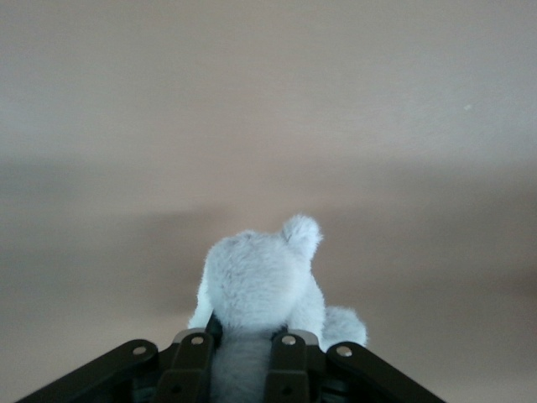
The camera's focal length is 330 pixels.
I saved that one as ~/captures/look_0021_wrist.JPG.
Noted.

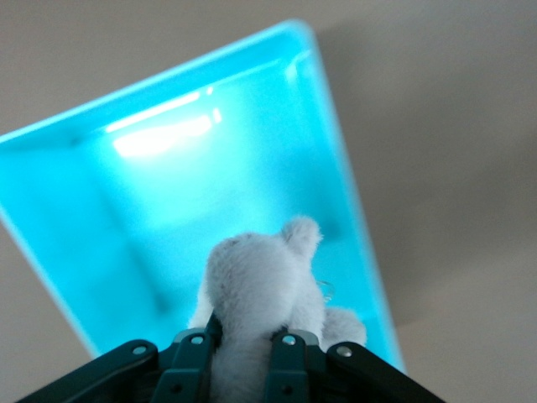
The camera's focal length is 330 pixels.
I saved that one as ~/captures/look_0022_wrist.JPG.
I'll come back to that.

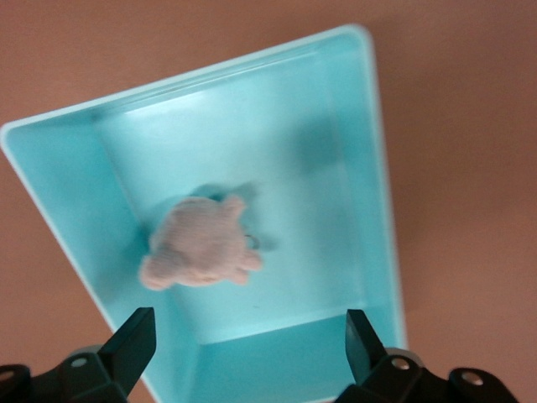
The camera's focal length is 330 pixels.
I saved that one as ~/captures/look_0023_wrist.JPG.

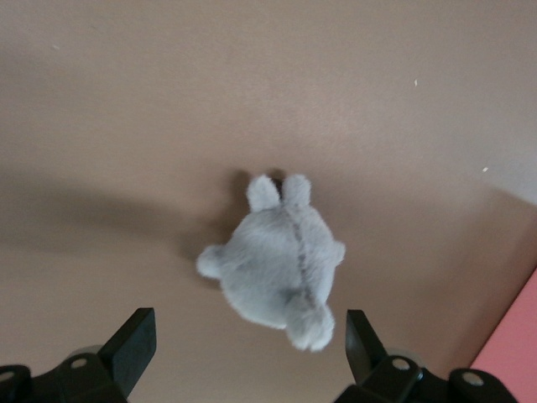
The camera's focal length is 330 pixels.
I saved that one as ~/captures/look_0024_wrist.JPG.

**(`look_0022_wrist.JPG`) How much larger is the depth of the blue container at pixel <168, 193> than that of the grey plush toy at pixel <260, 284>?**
18.6 cm

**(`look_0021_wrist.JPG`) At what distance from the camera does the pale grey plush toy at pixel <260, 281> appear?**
14.0 cm

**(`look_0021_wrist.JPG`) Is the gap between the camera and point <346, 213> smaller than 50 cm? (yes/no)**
yes

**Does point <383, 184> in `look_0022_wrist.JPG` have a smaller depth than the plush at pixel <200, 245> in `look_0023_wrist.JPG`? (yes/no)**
no

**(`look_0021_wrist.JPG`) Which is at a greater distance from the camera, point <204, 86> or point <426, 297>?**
point <426, 297>

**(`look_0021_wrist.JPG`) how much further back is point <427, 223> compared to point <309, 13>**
5.5 cm

